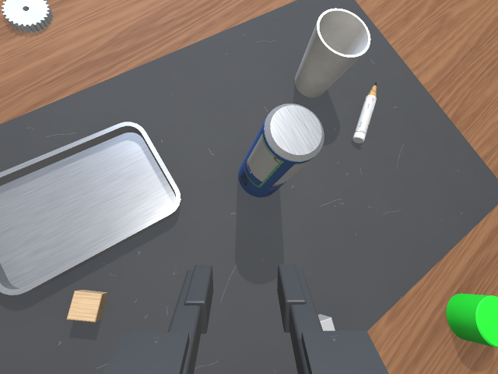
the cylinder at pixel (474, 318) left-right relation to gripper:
Right.
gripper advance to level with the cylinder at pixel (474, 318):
17.1 cm.
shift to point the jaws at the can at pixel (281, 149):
Right by 2.9 cm, up by 3.2 cm.
